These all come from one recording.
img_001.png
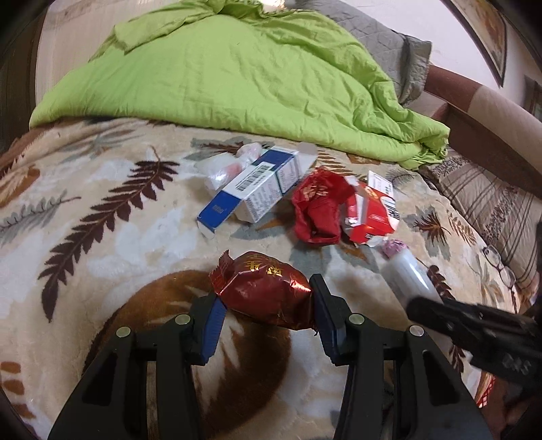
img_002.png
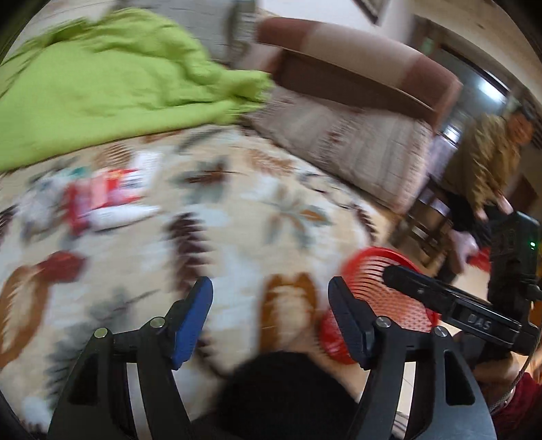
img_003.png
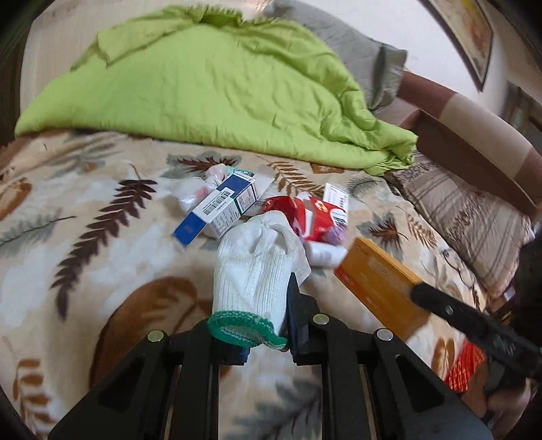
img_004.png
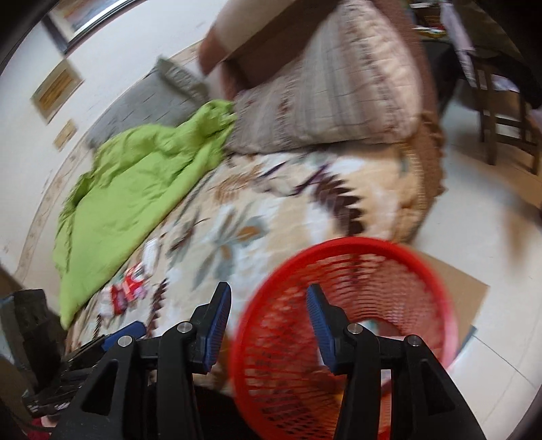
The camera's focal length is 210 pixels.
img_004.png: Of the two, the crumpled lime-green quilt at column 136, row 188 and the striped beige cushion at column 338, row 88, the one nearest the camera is the striped beige cushion.
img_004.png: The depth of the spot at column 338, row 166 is 12.1 inches.
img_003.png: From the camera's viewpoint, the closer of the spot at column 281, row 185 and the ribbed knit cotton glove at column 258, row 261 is the ribbed knit cotton glove at column 258, row 261.
